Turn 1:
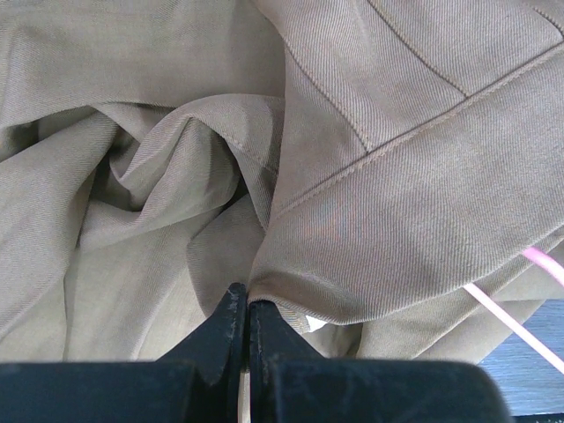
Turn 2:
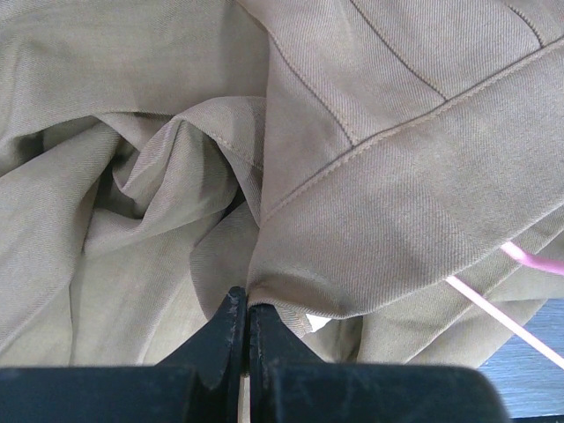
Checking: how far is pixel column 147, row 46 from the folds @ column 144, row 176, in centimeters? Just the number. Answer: 5.2
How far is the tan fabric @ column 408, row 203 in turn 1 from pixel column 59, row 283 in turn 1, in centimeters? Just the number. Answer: 16.6
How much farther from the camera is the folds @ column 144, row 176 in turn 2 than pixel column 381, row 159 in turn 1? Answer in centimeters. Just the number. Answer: 3.4
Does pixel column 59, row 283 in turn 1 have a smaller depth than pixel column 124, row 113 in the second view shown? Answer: no
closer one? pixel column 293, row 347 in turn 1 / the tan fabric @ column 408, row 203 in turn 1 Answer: pixel column 293, row 347 in turn 1
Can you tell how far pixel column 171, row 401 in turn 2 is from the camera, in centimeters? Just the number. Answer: 3.3
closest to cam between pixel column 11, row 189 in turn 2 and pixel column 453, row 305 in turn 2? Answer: pixel column 11, row 189 in turn 2
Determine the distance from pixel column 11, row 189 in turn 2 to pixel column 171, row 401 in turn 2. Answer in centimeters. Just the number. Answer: 16.0
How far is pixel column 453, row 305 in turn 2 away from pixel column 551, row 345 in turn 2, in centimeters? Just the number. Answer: 17.6
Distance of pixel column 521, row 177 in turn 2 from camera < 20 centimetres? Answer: yes
